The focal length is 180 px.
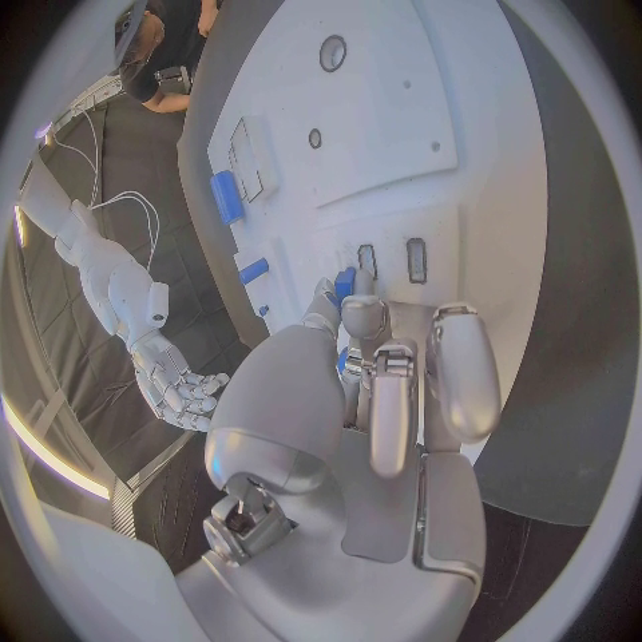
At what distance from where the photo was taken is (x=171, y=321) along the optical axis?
82.4 centimetres

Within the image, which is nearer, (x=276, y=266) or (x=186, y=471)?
(x=276, y=266)

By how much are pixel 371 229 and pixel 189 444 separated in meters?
1.338

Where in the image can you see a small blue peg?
(347, 282)

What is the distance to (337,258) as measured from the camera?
0.150 m

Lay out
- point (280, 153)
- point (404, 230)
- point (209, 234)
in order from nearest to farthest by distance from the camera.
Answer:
point (404, 230) < point (280, 153) < point (209, 234)

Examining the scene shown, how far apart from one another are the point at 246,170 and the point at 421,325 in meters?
0.207

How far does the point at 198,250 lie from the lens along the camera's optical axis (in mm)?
882

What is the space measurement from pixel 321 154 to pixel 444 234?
9.4 cm

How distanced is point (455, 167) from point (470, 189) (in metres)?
0.013

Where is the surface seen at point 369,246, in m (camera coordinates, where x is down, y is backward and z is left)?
(-0.042, -0.120, -0.032)

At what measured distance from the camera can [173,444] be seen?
0.856 meters

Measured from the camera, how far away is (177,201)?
0.709 metres

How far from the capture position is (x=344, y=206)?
0.127 metres

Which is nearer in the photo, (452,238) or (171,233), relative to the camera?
(452,238)

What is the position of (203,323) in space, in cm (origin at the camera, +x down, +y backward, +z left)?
(0.2, -99.6, 74.8)

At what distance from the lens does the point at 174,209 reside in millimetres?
710

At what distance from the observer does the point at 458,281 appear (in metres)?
0.090
